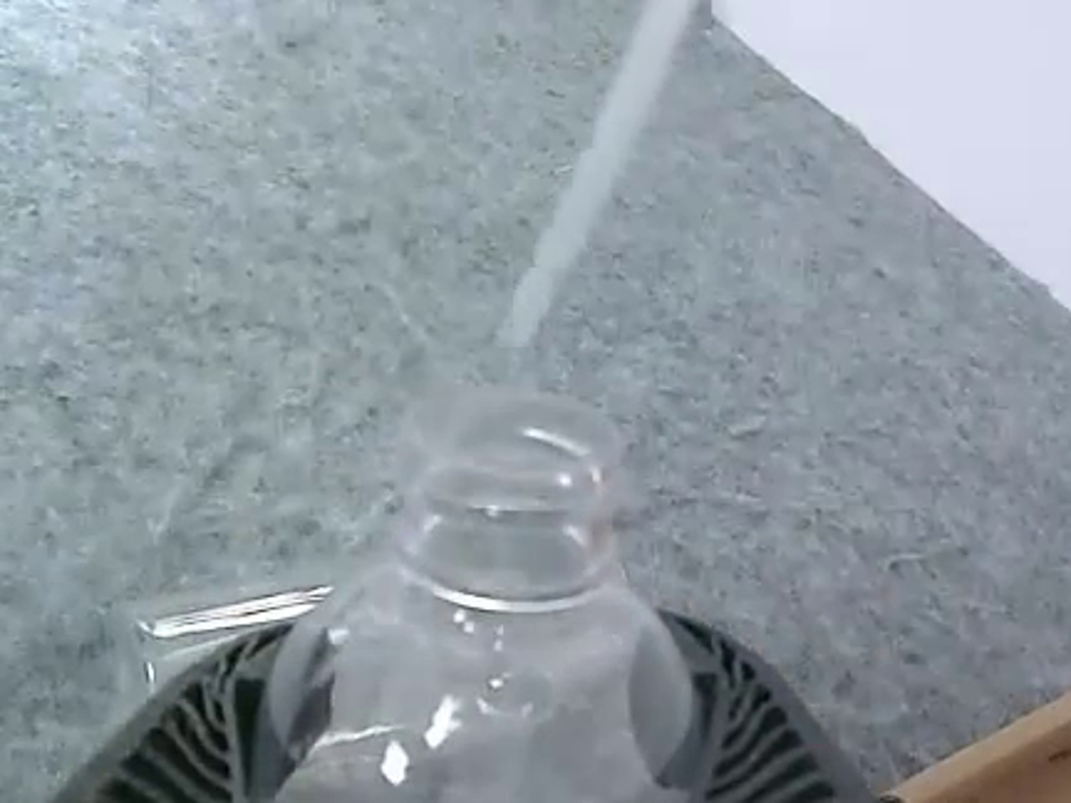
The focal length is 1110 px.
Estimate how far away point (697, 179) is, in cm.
47.0
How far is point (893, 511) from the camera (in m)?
0.383
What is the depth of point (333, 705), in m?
0.112
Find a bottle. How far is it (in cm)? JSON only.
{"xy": [477, 717], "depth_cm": 11.4}
